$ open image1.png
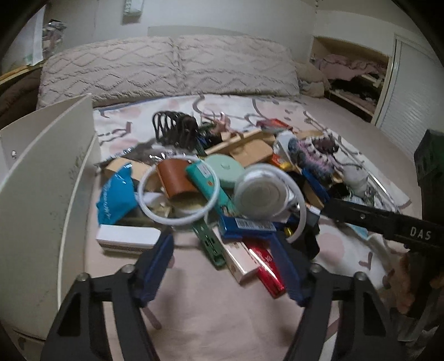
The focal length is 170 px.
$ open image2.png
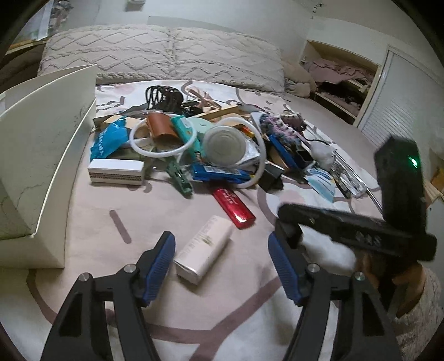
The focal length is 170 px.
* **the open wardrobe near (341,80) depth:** 87.2 centimetres
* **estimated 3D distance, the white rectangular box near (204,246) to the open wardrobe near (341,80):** 152.4 centimetres
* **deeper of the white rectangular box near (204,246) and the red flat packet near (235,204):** the red flat packet
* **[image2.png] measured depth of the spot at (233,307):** 10.1 centimetres
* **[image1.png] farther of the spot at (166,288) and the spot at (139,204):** the spot at (139,204)
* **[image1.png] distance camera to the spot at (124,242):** 12.6 centimetres
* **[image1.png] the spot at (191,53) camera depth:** 57.7 centimetres
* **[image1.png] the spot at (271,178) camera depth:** 14.3 centimetres
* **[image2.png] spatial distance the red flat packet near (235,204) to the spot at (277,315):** 11.2 centimetres
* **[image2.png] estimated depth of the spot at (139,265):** 7.7 centimetres
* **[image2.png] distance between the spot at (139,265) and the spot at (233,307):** 7.3 centimetres
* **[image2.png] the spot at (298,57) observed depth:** 115.0 centimetres
